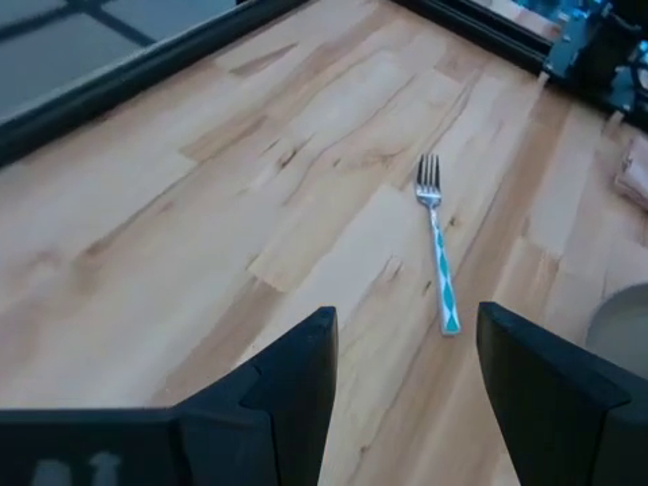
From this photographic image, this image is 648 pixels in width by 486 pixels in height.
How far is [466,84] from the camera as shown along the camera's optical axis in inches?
20.60

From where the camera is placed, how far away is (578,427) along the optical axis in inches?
2.39

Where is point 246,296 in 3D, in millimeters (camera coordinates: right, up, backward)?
(-53, -37, -312)

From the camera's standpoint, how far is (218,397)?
0.208 ft

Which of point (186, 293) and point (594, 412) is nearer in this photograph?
point (594, 412)

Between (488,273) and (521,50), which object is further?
(521,50)

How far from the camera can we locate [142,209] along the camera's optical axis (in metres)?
0.339

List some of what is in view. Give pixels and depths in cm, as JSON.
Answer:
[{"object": "fork", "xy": [438, 243], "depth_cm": 36.1}]

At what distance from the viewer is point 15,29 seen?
5.652ft

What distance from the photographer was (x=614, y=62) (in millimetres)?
506

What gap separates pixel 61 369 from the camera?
0.873 ft

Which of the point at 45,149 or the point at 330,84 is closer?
the point at 45,149

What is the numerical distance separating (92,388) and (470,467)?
0.232 metres

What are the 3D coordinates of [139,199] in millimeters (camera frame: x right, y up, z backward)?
(-139, 33, -345)

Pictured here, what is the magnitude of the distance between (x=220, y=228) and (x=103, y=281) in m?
0.086

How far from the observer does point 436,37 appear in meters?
0.578

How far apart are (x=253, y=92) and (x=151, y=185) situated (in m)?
0.150

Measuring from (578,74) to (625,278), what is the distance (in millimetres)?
299
